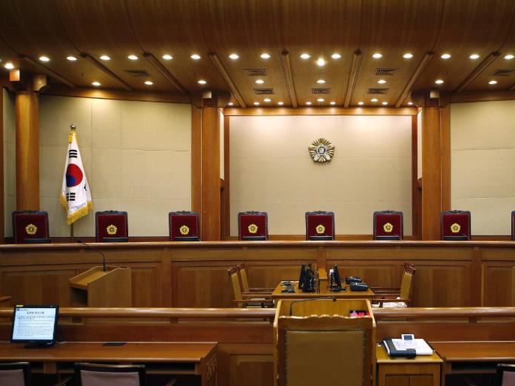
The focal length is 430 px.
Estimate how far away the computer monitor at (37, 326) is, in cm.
294.7
